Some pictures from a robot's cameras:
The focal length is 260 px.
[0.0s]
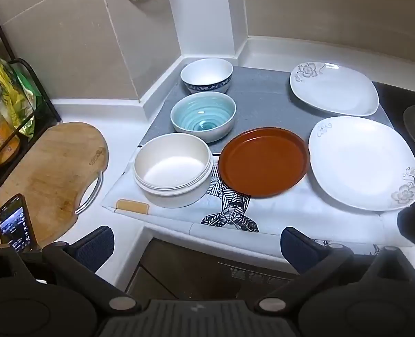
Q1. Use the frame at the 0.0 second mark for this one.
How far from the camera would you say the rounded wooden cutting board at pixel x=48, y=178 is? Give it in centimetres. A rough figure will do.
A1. 48 centimetres

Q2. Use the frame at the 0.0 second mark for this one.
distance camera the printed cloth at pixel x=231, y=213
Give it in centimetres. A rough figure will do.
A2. 37 centimetres

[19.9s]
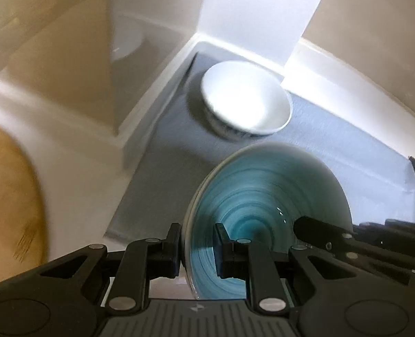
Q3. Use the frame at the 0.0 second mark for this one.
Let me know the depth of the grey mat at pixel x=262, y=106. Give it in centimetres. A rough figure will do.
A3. 55 centimetres

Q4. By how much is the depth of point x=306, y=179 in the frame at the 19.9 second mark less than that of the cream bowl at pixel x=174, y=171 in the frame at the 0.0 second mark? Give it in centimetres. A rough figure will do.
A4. 25 centimetres

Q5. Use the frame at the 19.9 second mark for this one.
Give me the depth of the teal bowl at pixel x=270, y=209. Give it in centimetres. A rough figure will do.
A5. 19 centimetres

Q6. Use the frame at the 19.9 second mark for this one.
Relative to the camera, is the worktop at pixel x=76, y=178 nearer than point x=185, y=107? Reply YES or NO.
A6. YES

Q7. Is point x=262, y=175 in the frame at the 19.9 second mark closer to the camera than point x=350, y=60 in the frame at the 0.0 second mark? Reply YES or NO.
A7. YES

